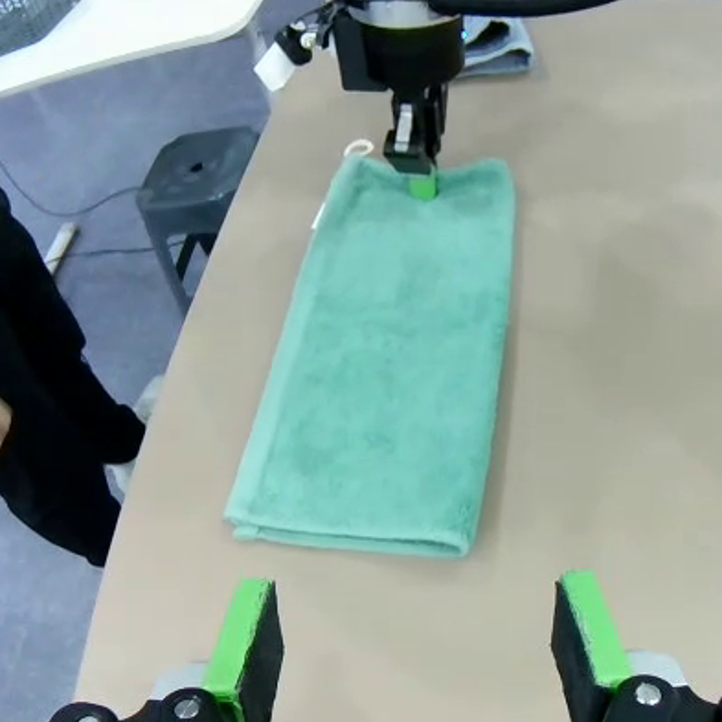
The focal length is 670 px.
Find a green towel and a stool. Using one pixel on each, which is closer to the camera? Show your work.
Green towel: pixel (372, 432), depth ≈ 45.4 cm
Stool: pixel (191, 182), depth ≈ 134.5 cm
Compare the depths: 45.4 < 134.5
Closer to the camera: green towel
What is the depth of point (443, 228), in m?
0.536
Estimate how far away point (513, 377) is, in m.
0.463
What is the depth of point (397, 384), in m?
0.469
